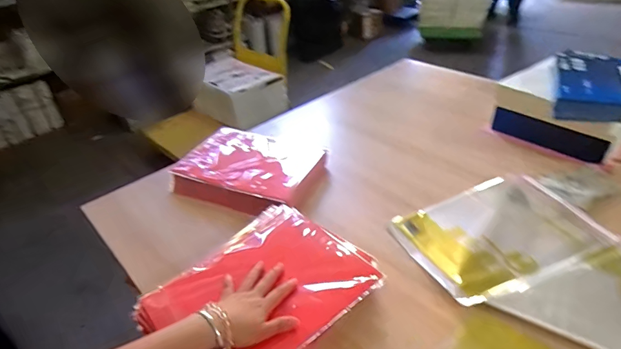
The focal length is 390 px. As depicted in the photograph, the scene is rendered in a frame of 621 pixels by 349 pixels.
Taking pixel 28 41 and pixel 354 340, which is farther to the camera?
pixel 28 41

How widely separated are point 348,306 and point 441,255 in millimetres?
222

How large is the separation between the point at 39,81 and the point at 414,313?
2.458 m

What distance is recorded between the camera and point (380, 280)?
58.1cm

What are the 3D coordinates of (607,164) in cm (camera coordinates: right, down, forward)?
(64.9, -2.3, 87.8)

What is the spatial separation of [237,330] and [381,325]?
21.0 centimetres

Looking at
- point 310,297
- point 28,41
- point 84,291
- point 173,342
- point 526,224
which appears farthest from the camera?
point 28,41

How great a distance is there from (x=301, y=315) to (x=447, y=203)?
406mm

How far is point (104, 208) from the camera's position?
2.823 feet

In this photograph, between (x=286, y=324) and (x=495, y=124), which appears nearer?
(x=286, y=324)

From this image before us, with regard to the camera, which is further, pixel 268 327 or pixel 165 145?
pixel 165 145

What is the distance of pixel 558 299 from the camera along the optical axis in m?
0.595

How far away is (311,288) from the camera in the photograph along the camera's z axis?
22.74 inches

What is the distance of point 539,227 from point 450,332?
29.9 centimetres

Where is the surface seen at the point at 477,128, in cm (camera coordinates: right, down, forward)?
(41.7, -11.7, 99.6)

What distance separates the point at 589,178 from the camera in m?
0.835

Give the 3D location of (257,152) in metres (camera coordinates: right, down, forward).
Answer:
(-0.119, -0.050, 0.879)

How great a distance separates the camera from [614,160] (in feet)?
2.922

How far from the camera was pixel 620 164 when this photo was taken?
0.880 meters

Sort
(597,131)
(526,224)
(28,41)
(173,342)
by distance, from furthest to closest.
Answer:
(28,41) > (597,131) > (526,224) > (173,342)

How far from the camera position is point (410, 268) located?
665mm

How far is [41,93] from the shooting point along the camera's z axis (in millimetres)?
2197

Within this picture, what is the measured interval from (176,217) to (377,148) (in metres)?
0.511
